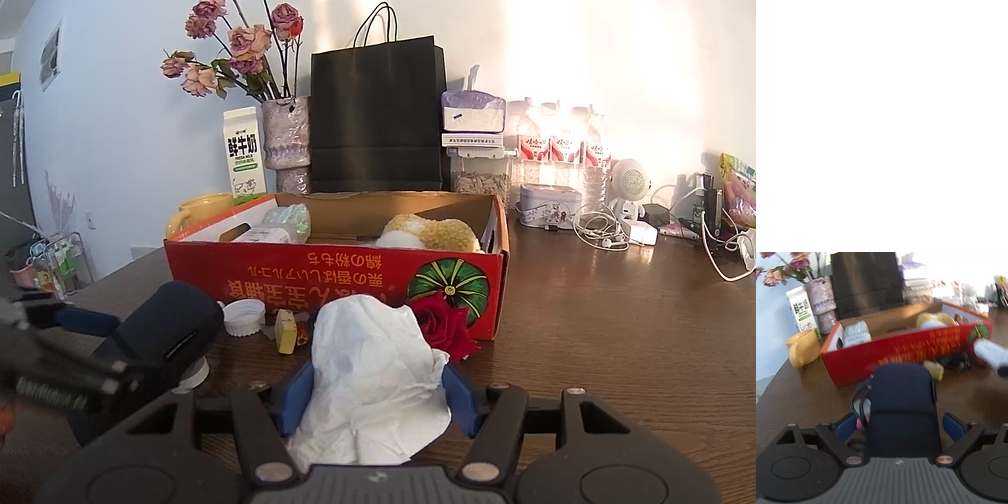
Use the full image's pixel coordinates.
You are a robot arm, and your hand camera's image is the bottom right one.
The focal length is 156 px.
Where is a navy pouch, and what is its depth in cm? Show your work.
Pixel: (903, 404)
Opposite edges: (870, 412), (936, 411)
Apparent size = sqrt((936 - 870)**2 + (412 - 411)**2) = 66 px
Actual size ~ 6.1 cm
Distance = focal length * actual size / apparent size = 156 * 6.1 / 66 = 14.4 cm
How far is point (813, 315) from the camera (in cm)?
51.1
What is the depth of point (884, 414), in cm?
13.7
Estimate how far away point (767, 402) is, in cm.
25.7
